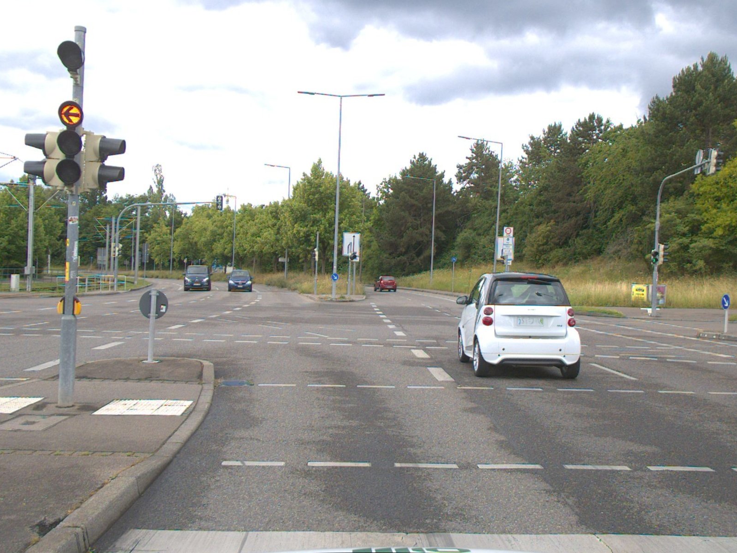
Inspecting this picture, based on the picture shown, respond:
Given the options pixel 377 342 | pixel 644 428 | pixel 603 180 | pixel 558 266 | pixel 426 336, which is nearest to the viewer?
pixel 644 428

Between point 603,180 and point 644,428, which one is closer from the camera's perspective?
point 644,428

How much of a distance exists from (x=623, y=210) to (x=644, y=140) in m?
5.40

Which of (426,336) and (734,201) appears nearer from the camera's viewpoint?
(426,336)

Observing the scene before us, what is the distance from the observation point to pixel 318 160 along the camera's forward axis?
6332 cm

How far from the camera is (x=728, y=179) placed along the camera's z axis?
4821 cm

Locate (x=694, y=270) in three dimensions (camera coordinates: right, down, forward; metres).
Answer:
(22.25, -0.37, 50.69)

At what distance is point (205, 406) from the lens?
8303mm

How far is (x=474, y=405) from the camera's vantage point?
879 cm

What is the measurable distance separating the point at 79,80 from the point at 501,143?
5056 centimetres

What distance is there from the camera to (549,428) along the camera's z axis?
7.52 m

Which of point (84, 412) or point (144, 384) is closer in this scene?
point (84, 412)

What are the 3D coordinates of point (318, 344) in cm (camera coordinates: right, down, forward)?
(-107, 140, 1610)

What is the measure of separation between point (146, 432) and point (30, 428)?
3.59 ft

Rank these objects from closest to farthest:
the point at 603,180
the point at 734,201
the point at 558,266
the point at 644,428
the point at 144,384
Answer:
the point at 644,428
the point at 144,384
the point at 734,201
the point at 603,180
the point at 558,266

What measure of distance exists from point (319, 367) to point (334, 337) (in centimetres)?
615

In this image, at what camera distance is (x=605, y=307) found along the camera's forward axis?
3503cm

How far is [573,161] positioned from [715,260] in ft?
66.0

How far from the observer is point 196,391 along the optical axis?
30.4 feet

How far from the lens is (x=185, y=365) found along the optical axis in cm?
1087

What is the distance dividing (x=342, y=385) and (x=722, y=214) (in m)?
44.4

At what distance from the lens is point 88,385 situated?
962 centimetres

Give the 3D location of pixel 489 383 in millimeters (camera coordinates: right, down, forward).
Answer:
(1732, 1458, 10610)
